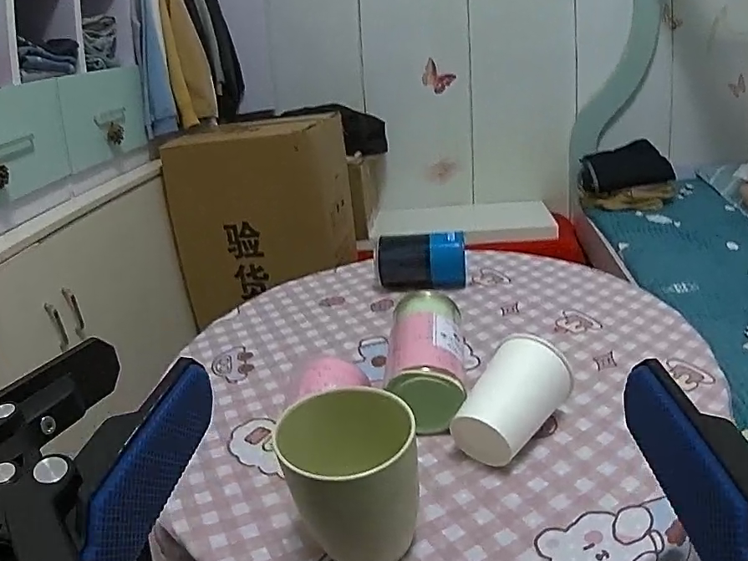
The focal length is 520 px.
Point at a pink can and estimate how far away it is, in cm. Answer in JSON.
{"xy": [428, 358], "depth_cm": 39.0}
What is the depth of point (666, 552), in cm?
25.0
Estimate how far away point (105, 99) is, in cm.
116.1
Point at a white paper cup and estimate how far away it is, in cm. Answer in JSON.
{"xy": [512, 400], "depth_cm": 34.9}
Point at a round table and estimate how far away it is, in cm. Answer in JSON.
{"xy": [497, 554], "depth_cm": 27.5}
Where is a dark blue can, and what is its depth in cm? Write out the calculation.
Pixel: (420, 257)
Edges: (375, 262), (465, 260)
Apparent size = √((465 - 375)² + (262 - 260)²) = 90 px
Physical size ≈ 11.0 cm
Depth = focal length · physical size / apparent size = 520 · 11.0 / 90 = 63.6 cm
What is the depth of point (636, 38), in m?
1.72
